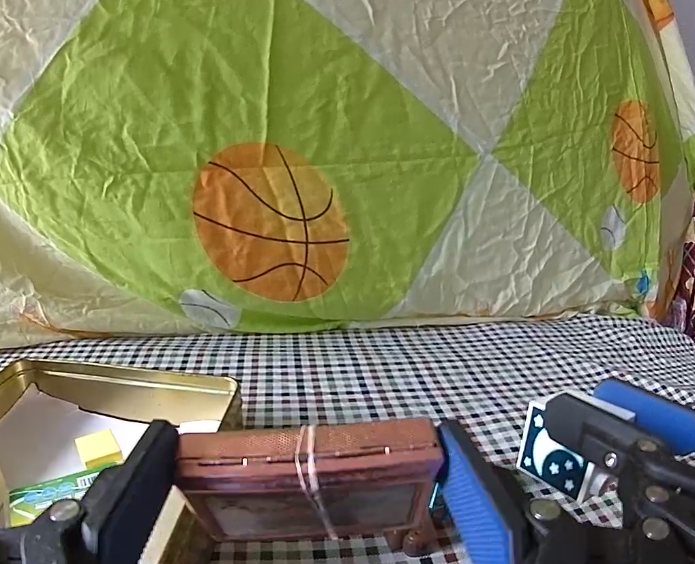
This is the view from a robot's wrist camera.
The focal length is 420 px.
Depth of point (144, 494) from the viewer (cm)? Answer: approximately 7.8 centimetres
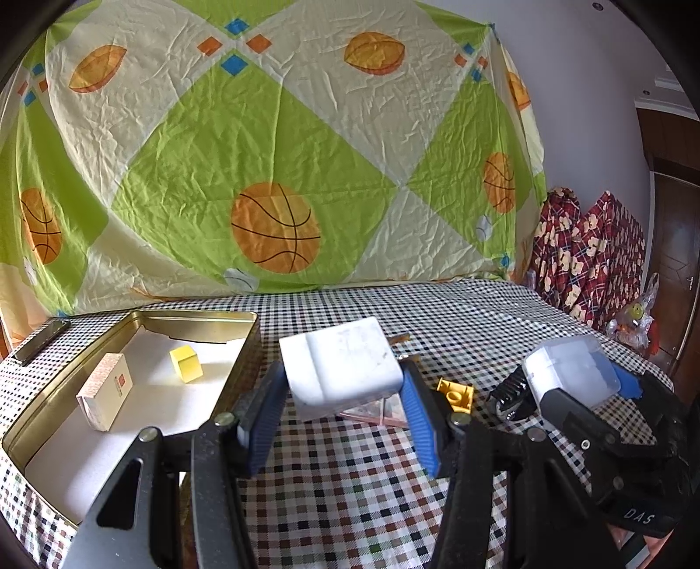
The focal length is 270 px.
Depth of point (374, 280) from the viewer (cm)? Answer: approximately 53.8 centimetres
